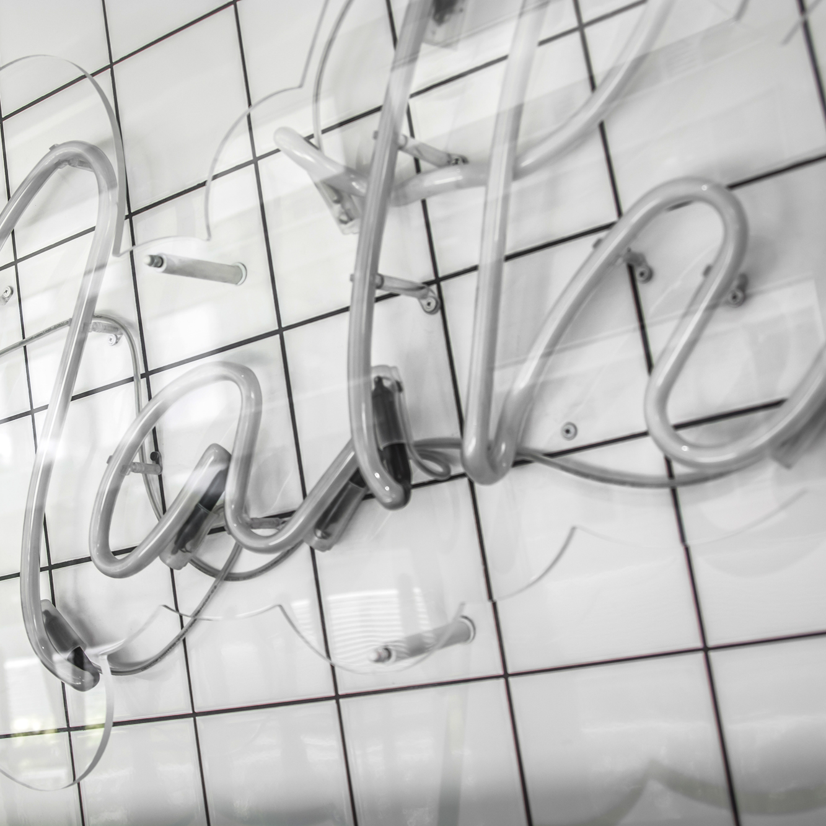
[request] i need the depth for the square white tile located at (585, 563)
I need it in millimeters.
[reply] 592 mm.
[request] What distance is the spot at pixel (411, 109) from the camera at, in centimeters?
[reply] 61.5 cm.
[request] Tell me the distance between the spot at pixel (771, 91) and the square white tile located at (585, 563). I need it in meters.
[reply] 0.220 m.
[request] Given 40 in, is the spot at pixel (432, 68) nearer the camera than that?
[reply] Yes.
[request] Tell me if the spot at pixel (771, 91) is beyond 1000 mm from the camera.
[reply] No.
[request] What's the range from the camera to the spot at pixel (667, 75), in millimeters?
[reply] 544 mm.
